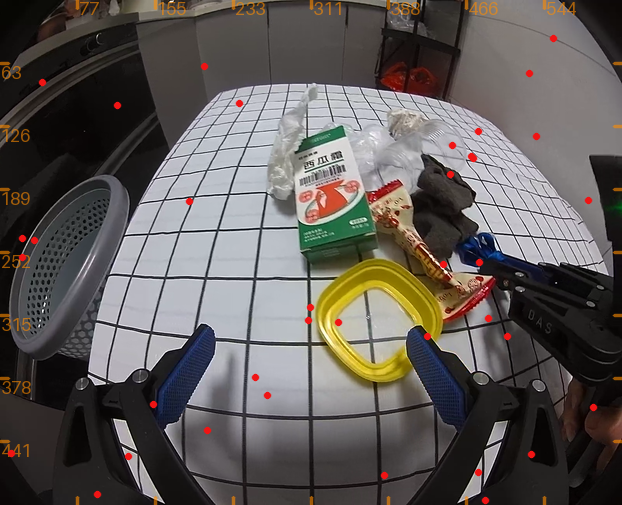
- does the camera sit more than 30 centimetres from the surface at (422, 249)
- no
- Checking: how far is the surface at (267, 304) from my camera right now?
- 15.7 centimetres
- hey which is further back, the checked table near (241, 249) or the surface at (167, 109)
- the surface at (167, 109)
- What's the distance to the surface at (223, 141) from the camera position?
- 28.7 centimetres
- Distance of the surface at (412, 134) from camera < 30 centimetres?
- yes
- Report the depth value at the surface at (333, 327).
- 14.6 centimetres
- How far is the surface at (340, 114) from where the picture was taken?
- 33.1 centimetres
